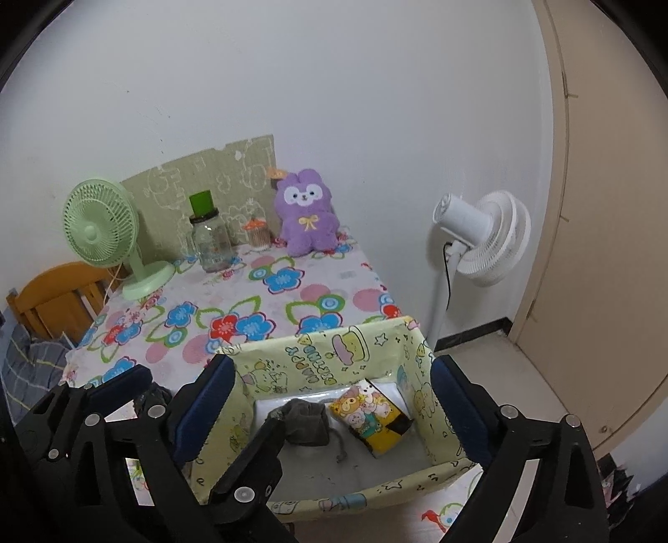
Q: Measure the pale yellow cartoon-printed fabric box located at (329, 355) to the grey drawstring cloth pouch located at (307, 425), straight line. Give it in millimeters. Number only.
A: 72
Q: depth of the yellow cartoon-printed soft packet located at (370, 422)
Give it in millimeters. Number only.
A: 214
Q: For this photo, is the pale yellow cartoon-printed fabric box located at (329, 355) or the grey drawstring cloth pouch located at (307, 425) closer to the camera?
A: grey drawstring cloth pouch
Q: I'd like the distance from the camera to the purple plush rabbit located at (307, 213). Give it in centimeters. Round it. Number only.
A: 56
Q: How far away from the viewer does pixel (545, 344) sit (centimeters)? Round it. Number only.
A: 89
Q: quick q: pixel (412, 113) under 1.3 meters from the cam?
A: Yes
